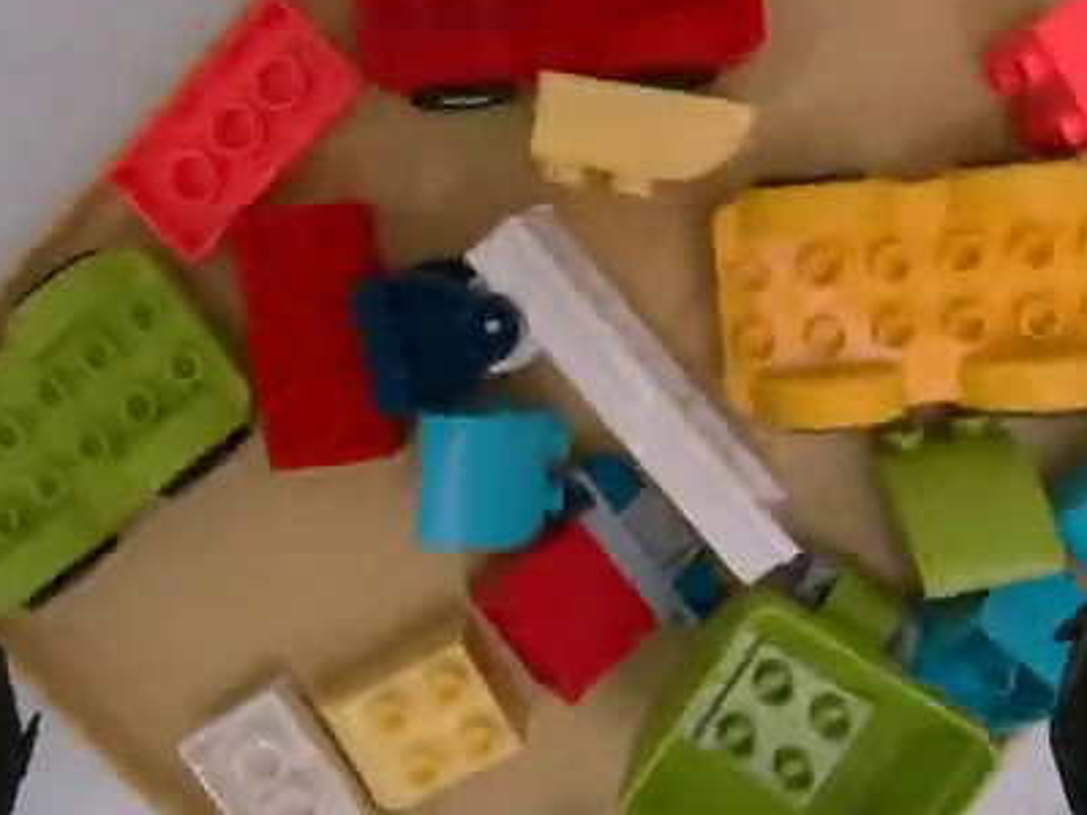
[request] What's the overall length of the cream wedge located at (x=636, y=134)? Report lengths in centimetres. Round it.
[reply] Based on the photo, the length of the cream wedge located at (x=636, y=134) is estimated at 5 cm.
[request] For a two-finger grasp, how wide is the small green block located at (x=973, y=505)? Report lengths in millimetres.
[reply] The physical width of the small green block located at (x=973, y=505) comes out to 33 mm.
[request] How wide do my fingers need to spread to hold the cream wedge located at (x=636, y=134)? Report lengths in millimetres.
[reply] The cream wedge located at (x=636, y=134) has a width of 25 mm.
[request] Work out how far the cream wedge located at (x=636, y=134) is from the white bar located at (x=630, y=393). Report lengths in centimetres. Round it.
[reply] A straight line from the cream wedge located at (x=636, y=134) to the white bar located at (x=630, y=393) would be 6 cm long.
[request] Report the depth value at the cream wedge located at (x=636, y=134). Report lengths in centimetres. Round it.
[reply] Relative to the camera, the cream wedge located at (x=636, y=134) sits at a depth of 24 cm.
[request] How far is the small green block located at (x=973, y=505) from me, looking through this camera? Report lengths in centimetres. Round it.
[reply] From the lens, the small green block located at (x=973, y=505) is about 25 cm away.
